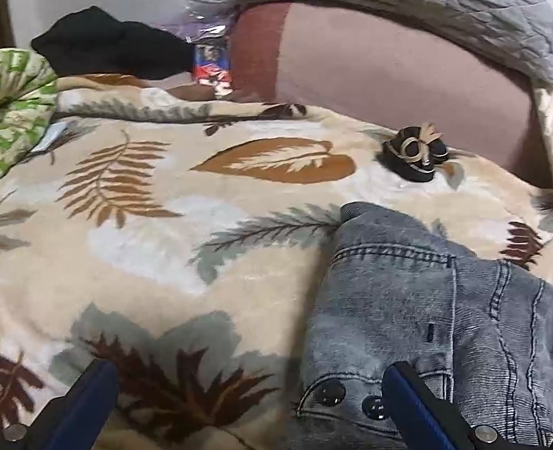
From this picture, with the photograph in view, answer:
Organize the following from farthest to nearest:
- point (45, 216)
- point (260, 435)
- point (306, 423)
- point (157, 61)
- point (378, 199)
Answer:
point (157, 61) > point (378, 199) > point (45, 216) > point (260, 435) > point (306, 423)

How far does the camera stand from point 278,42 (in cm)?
46.3

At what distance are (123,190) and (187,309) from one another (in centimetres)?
15.1

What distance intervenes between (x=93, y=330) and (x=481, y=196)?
42.8cm

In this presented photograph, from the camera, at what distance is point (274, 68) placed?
478 millimetres

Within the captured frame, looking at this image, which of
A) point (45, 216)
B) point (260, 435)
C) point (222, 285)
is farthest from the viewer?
point (45, 216)

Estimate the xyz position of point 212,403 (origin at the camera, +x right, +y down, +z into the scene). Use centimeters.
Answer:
(-3.5, 10.0, 16.6)

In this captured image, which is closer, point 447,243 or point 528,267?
point 447,243

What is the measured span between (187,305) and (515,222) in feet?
1.212

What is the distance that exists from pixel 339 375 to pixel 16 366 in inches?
7.71

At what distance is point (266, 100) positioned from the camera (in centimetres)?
50.1

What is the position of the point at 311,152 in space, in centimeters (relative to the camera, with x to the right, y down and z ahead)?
(4.1, -8.3, 37.5)

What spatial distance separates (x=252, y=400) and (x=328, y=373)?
0.054m

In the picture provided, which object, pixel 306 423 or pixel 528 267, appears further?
pixel 528 267

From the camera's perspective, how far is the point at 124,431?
0.138m

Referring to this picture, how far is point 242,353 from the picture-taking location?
19.4 cm

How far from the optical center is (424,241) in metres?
0.195

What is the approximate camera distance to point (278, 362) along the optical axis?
19.2 centimetres

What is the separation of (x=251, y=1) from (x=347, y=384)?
55.9cm

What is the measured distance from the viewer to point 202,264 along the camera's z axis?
242 mm

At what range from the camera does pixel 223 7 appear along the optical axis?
48.0 cm

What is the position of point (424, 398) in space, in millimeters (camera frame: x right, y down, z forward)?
(45, 49, 82)

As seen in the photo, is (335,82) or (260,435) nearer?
(260,435)
